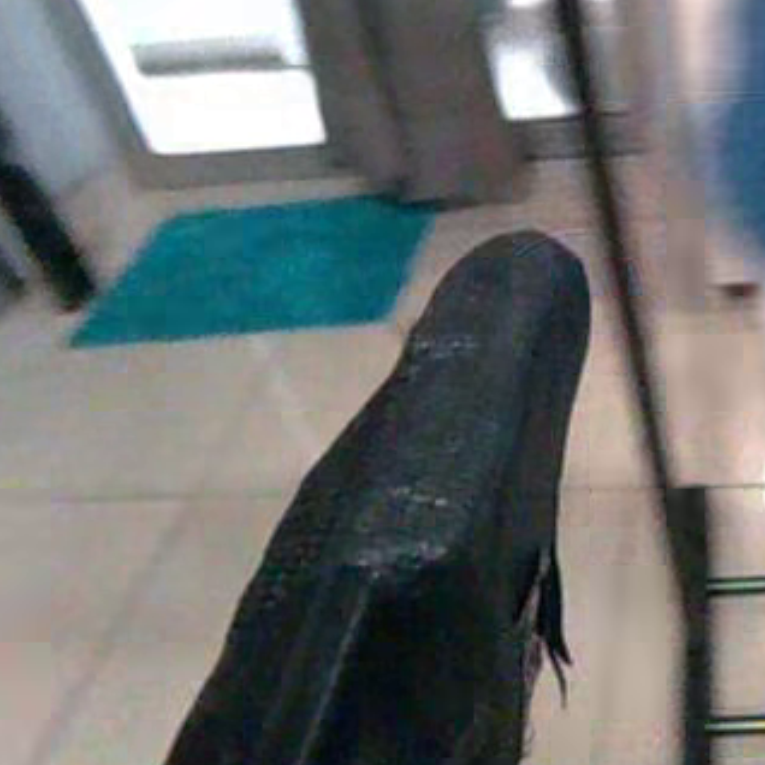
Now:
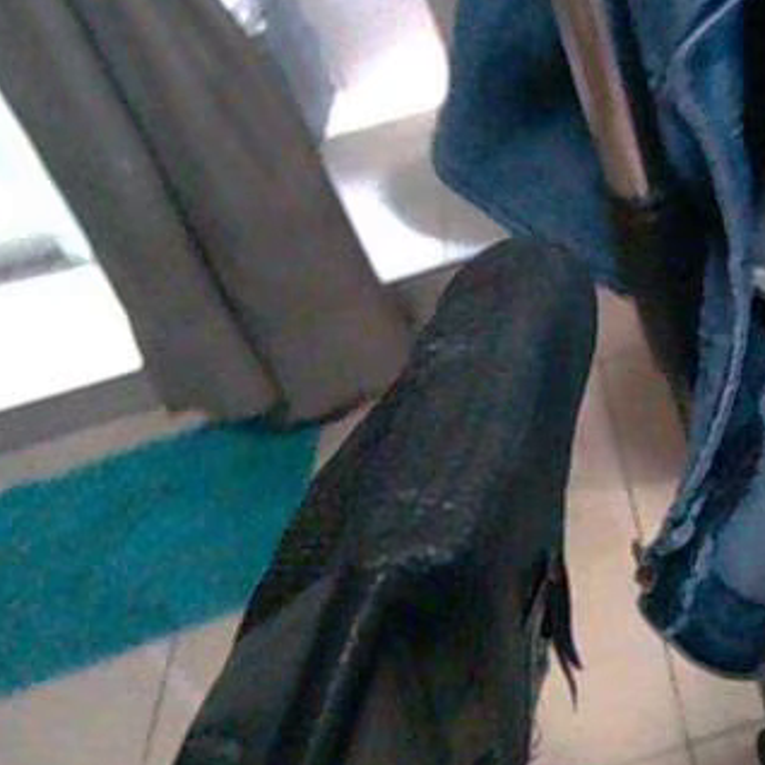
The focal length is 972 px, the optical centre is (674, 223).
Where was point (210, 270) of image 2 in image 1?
[381, 68]
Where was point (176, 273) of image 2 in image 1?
[356, 62]
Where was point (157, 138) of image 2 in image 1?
out of view
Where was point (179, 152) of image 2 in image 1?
out of view
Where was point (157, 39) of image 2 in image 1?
out of view
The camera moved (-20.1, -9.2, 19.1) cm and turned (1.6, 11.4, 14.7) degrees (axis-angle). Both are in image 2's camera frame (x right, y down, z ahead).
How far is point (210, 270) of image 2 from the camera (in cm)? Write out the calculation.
Same point in image 1: (381, 68)
Lens distortion: small
With the camera's turn undone = (381, 68) rotated by (-1.6, -11.4, -14.7) degrees = (127, 195)
Shift in x = 127 - 210 = -83 px
Pixels from centre = 127 - 674 = -547 px
Depth = (focal length * move right - pixels from centre * move ahead) / shift = (972 * (-20.1) - (-547) * 19.1) / (-83) = (-19537.2 - (-10447.7)) / (-83) = -9089.5 / (-83) = 109.5 cm
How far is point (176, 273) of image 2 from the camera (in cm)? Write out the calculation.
Same point in image 1: (356, 62)
Lens distortion: small
With the camera's turn undone = (356, 62) rotated by (-1.6, -11.4, -14.7) degrees = (96, 196)
Shift in x = 96 - 176 = -80 px
Pixels from centre = 96 - 674 = -578 px
Depth = (focal length * move right - pixels from centre * move ahead) / shift = (972 * (-20.1) - (-578) * 19.1) / (-80) = (-19537.2 - (-11039.8)) / (-80) = -8497.4 / (-80) = 106.2 cm
